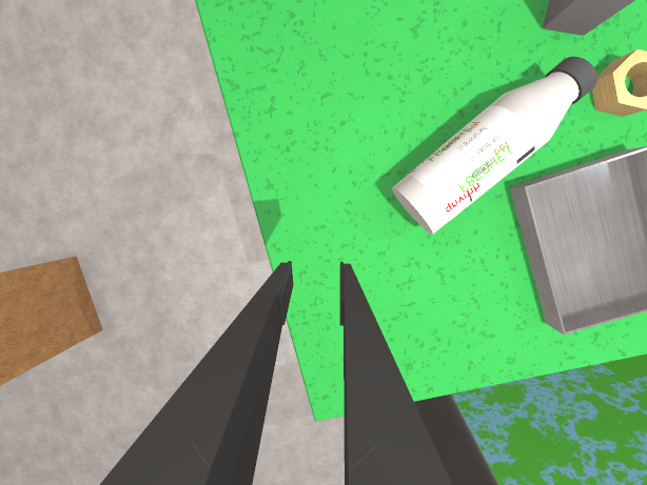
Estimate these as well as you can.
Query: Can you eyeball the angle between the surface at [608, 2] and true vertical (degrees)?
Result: 0 deg.
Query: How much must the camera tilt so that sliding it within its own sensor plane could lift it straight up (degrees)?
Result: 80 deg.
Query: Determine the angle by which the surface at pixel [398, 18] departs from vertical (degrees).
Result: 90 deg.
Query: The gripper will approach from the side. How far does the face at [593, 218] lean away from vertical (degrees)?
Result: 90 deg.
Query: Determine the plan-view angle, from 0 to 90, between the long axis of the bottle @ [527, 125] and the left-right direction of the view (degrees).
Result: 41 deg.
